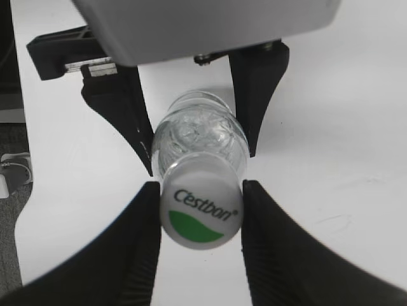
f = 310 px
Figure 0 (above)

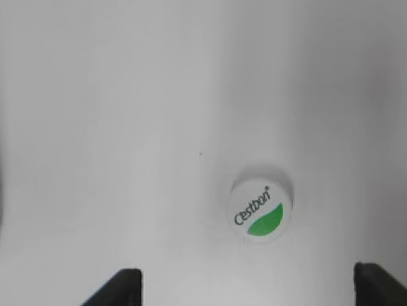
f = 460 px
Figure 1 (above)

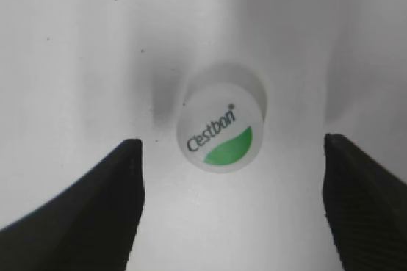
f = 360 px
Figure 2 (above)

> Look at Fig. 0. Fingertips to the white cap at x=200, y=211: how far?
13 millimetres
